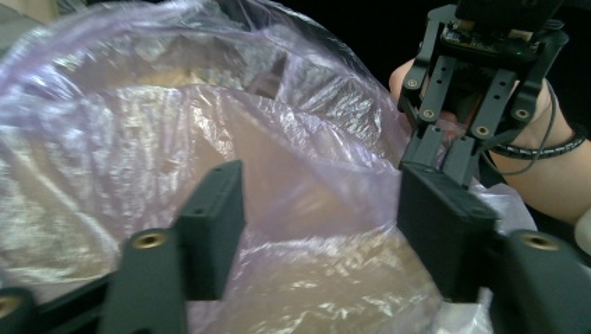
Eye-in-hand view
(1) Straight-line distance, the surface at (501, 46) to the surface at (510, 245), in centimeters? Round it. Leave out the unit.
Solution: 15
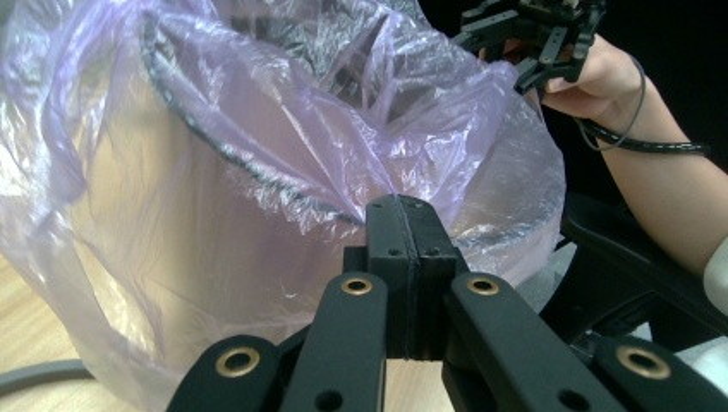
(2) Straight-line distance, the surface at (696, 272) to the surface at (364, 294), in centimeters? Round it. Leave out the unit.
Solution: 53
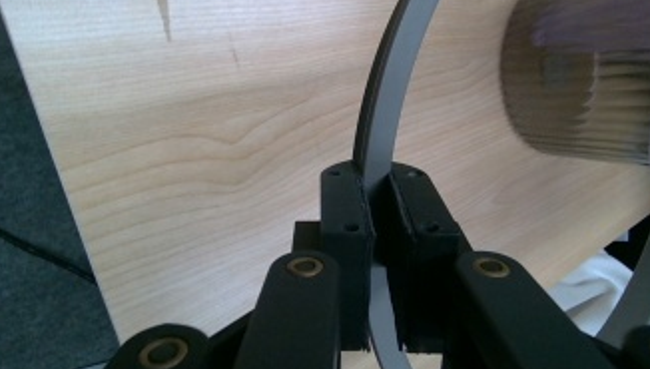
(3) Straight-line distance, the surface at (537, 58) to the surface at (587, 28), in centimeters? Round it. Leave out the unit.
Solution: 4
